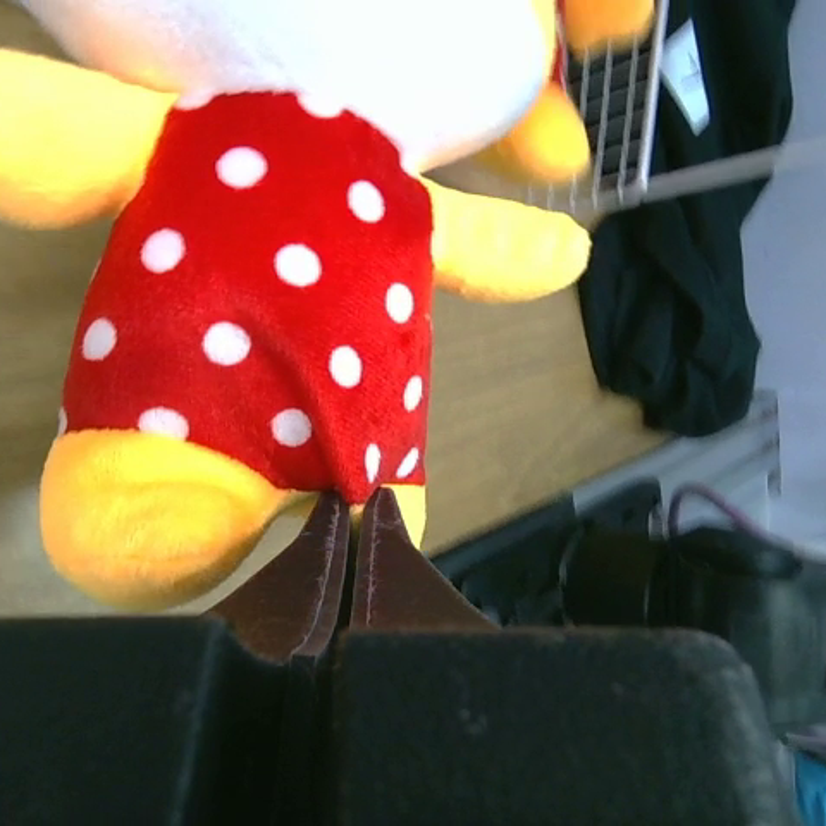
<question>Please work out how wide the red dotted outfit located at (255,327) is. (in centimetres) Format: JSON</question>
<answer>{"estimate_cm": 6.6}</answer>
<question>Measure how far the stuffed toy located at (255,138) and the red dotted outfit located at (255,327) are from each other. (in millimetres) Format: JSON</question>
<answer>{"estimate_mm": 35}</answer>
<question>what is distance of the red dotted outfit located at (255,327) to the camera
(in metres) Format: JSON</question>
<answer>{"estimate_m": 0.118}</answer>
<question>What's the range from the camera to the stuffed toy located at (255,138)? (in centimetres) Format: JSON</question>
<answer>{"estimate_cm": 12.2}</answer>
